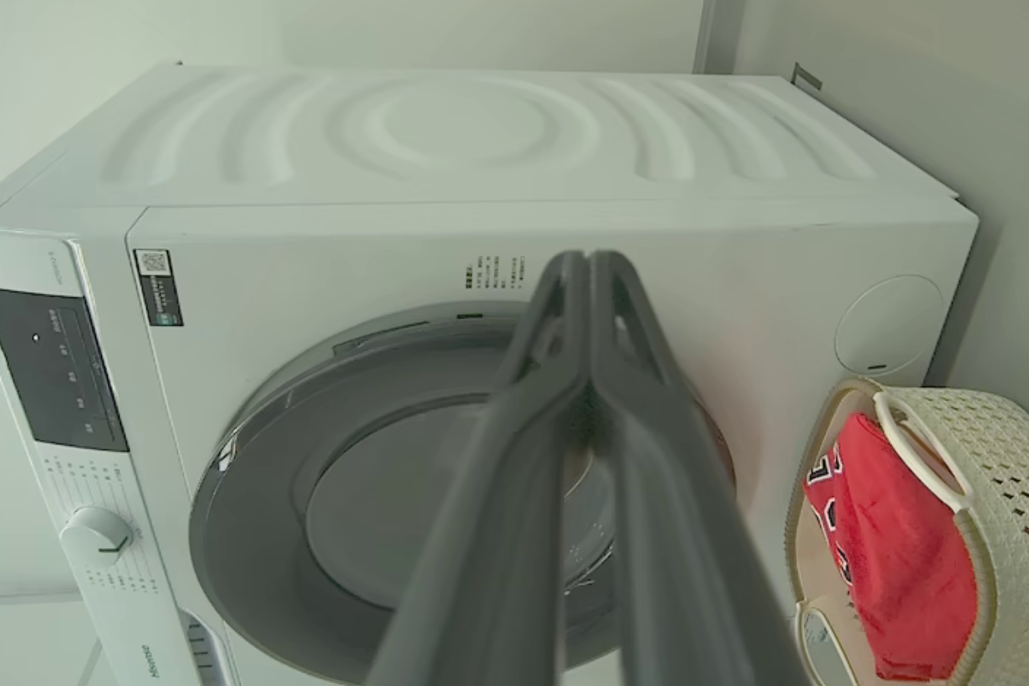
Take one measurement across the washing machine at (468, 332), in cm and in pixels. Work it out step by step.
Actual span ~ 79.5 cm
Endpoints: (26, 445), (963, 207)
Span in pixels = sqrt((963 - 26)**2 + (445 - 207)**2) = 967 px
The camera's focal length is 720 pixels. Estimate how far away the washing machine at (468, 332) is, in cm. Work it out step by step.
Distance from the camera = focal length * actual span / span in pixels = 720 * 79.5 / 967 = 59.2 cm
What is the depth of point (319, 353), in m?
0.57
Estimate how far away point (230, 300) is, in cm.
55.3
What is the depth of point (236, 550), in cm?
61.6
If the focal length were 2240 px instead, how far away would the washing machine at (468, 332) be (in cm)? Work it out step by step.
Distance from the camera = focal length * actual span / span in pixels = 2240 * 79.5 / 967 = 184.2 cm
